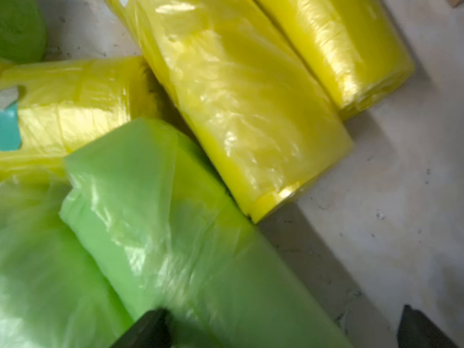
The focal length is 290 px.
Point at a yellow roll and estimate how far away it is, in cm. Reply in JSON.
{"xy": [251, 101], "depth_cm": 10.1}
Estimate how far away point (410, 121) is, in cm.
15.4
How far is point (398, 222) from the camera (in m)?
0.145
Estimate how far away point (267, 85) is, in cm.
10.4
